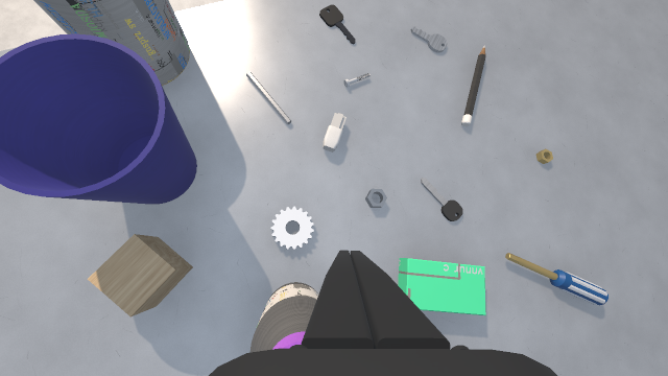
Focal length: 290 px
the depth at the cup @ column 89, row 124, in centimetres? Return JSON.
=> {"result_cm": 19.8}
the depth at the cube @ column 140, row 274, in centimetres? Return JSON.
=> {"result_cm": 18.9}
the depth at the gear @ column 283, row 222, in centimetres? Return JSON.
=> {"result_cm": 23.9}
the depth at the key @ column 447, row 205, in centimetres? Return JSON.
=> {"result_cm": 27.0}
the depth at the nut @ column 380, row 194, in centimetres? Return JSON.
=> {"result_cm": 26.1}
the depth at the spot at pixel column 152, row 213, in centimetres? Return JSON.
=> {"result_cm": 23.2}
